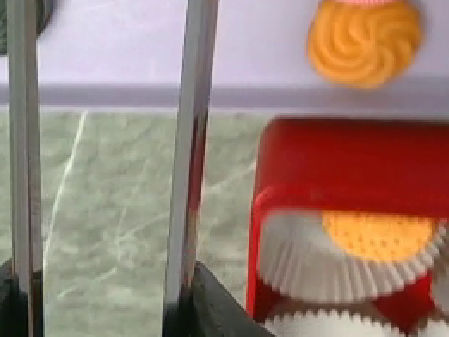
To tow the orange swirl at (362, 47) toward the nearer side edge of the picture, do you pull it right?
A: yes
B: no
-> A
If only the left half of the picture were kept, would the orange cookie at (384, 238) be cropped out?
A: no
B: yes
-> B
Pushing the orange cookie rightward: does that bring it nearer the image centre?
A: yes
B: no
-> B
